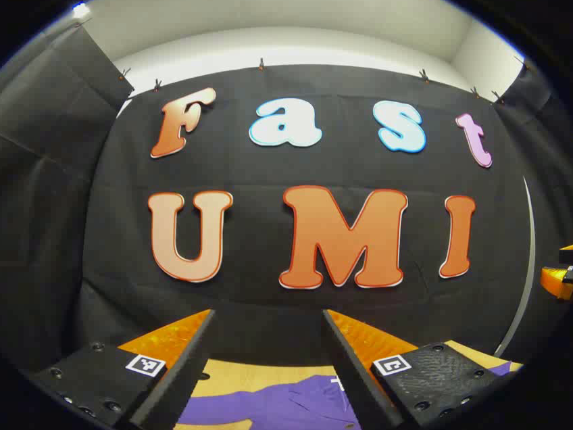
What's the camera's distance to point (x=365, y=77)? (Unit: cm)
about 68.2 cm
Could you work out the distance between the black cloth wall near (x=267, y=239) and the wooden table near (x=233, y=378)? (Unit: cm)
about 54.8 cm
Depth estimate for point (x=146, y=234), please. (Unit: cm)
about 64.5 cm
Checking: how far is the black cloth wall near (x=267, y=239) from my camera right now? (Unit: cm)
about 63.4 cm
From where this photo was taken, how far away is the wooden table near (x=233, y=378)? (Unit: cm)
about 49.6 cm
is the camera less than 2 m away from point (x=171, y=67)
yes
